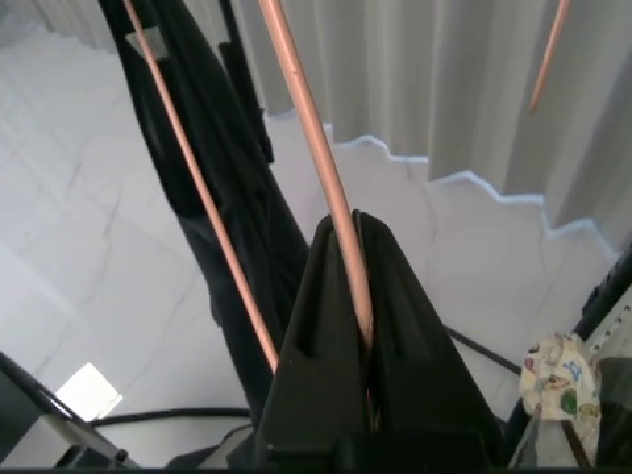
distance from the surface at (271, 91) to the surface at (65, 379) is roughly 1.26 m
Along the camera's viewing axis, the surface at (174, 300) is 1.31 m out.
The distance separating the surface at (174, 300) and the surface at (436, 153) is roughly 0.96 m.
Of the surface at (271, 91) and the surface at (65, 379), nearest the camera position is the surface at (65, 379).
The surface at (337, 105) is at a depth of 1.55 m.
